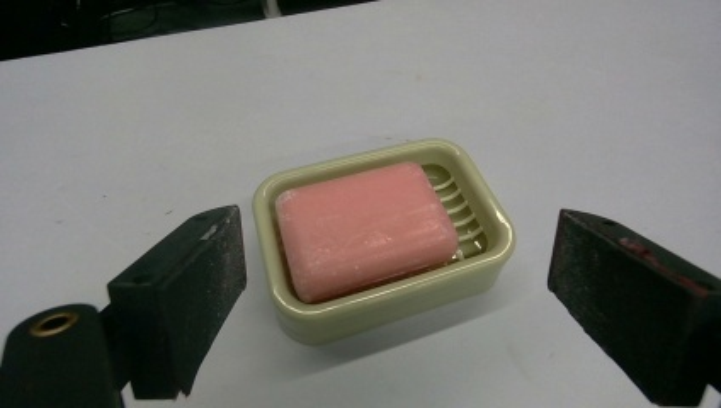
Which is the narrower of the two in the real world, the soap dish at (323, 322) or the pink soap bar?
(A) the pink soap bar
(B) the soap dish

A

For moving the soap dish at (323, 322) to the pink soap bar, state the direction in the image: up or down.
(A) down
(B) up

B

